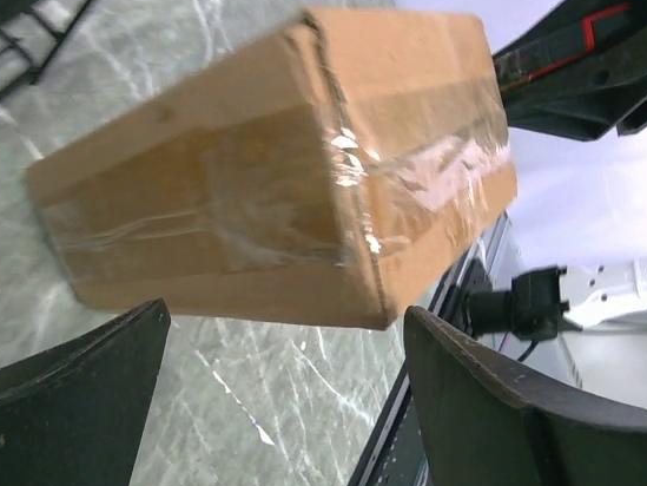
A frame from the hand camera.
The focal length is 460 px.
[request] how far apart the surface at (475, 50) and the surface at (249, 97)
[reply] approximately 14.2 cm
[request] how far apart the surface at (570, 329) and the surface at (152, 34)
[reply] approximately 56.2 cm
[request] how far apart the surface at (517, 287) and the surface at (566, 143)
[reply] approximately 30.0 cm
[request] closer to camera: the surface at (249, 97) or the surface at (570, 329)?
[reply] the surface at (249, 97)
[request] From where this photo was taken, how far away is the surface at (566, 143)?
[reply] approximately 77.0 cm
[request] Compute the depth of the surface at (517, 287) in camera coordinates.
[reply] approximately 61.9 cm
